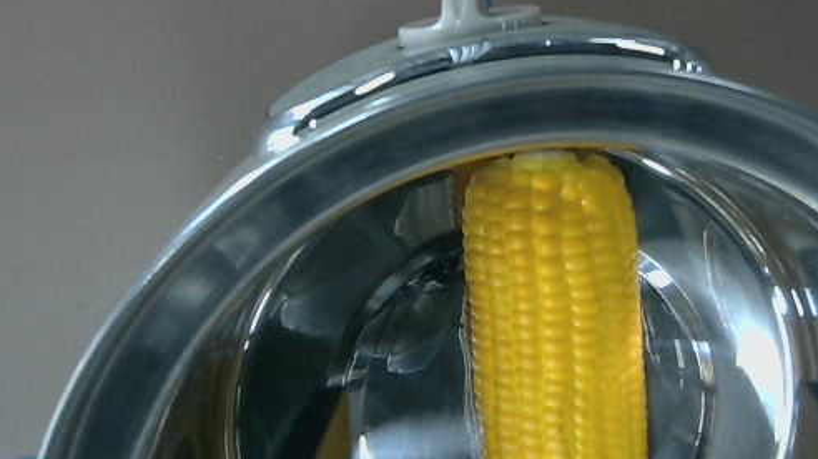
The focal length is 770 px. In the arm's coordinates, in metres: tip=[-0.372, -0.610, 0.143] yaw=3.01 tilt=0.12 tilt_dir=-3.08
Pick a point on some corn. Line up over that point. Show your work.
Corn: at (552, 275)
Where the gripper would land: (531, 325)
Offset right in the picture ≈ 0.006 m
Offset up in the picture ≈ 0.015 m
Picture right, in the arm's axes = (cos(yaw), sin(yaw)) = (cos(3.01), sin(3.01)) = (-0.991, 0.131)
Picture up, in the arm's axes = (-sin(yaw), cos(yaw)) = (-0.131, -0.991)
Move = offset right · picture right + offset up · picture up = 0.006 · (-0.991, 0.131) + 0.015 · (-0.131, -0.991) = (-0.008, -0.014) m
New position = tip + move = (-0.372, -0.610) + (-0.008, -0.014) = (-0.380, -0.624) m
Length of the move = √((-0.008)² + (-0.014)²) = 0.016 m
Lined up before the move (within 0.02 m)? 0.016 < 0.02, so yes
